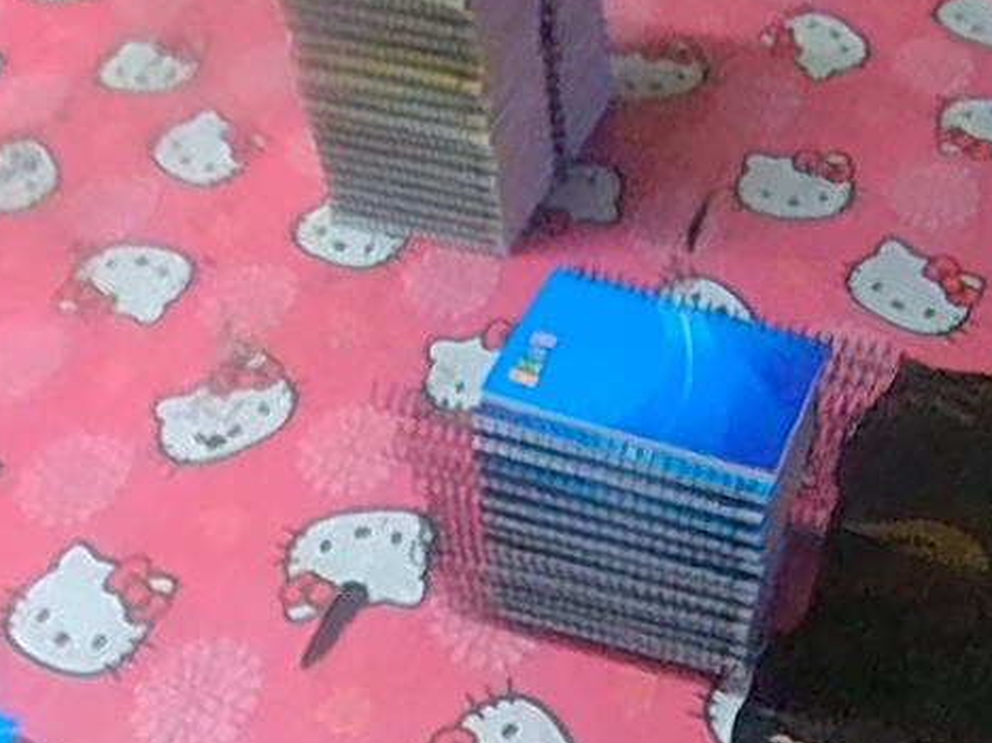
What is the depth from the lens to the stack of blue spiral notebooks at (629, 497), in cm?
60.0
